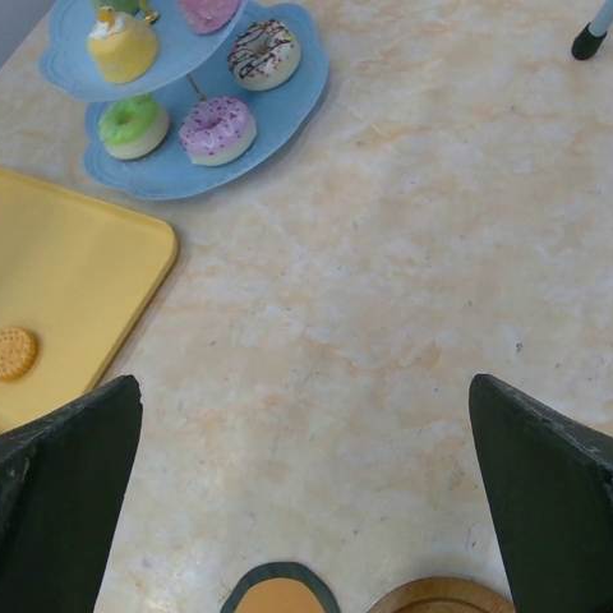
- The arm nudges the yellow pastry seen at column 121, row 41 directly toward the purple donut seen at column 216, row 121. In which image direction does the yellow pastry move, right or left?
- Right.
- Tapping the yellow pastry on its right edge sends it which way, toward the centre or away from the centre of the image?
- Away from the centre.
